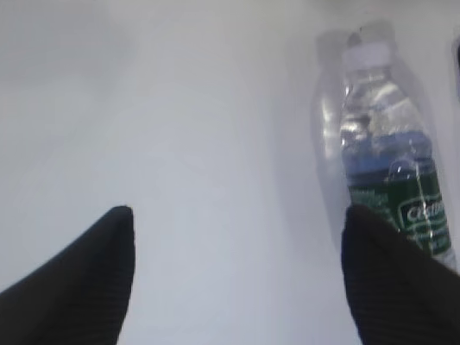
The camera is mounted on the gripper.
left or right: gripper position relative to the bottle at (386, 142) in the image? left
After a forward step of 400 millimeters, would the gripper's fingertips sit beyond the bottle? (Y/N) Y
